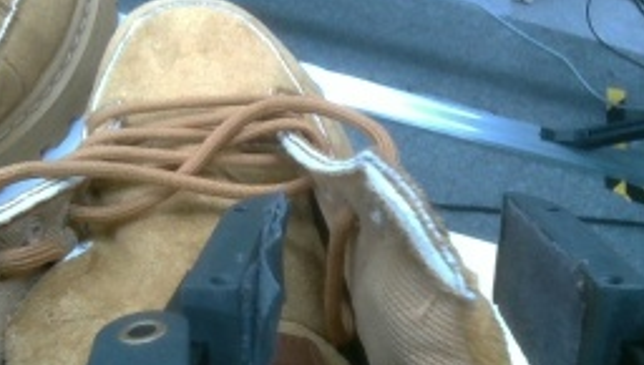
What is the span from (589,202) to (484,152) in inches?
10.64

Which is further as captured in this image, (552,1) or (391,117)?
(552,1)

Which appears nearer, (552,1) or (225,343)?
(225,343)

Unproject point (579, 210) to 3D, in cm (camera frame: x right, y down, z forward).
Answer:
(59.7, 6.4, 124.1)

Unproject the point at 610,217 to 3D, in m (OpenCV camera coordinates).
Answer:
(0.667, 0.082, 1.238)

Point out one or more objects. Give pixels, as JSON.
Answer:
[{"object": "collar wall", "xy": [401, 263]}]

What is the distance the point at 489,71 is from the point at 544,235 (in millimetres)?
1443

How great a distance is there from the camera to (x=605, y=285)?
68mm

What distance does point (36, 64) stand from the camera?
0.232m

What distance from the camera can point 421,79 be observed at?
139.8 centimetres

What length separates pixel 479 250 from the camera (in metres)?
0.438

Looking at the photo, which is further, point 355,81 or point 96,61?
point 355,81

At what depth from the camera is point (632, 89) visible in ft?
4.772

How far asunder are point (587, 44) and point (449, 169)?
2.105 ft

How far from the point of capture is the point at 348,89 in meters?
1.351

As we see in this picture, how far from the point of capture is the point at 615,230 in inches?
48.10

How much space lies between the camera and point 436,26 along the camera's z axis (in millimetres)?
1502

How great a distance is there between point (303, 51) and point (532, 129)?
60.7 centimetres
